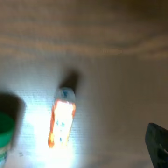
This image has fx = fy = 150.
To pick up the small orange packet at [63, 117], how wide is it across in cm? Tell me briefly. Something like 3.0 cm.
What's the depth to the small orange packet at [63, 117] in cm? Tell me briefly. Looks like 19.2 cm.
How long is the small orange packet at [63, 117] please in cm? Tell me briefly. About 8.7 cm.
